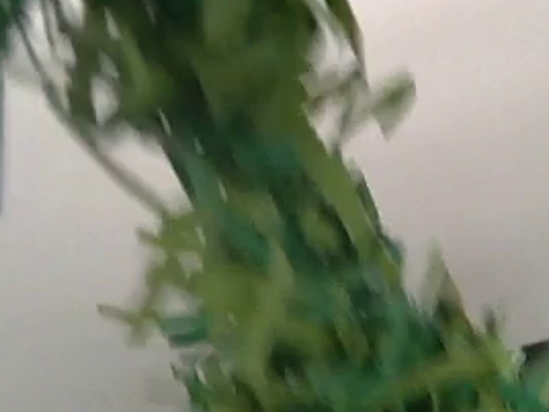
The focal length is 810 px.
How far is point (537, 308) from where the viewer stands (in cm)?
58.6

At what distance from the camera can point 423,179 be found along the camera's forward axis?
49.9cm

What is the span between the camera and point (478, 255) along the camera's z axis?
1.783 ft

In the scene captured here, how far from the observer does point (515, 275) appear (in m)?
0.561

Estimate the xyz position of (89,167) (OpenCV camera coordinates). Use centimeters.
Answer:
(-10.1, -2.1, 46.7)

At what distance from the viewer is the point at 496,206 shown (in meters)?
0.519

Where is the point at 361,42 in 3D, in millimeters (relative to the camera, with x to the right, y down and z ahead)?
(47, -87, 433)

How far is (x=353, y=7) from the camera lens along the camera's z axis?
0.424 m

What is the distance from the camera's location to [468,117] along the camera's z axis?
1.556ft

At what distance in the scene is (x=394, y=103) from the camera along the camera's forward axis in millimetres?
450

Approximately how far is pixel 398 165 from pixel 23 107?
212 millimetres

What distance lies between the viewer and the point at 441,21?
0.434m

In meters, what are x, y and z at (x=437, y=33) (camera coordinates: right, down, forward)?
(0.090, -0.094, 0.439)
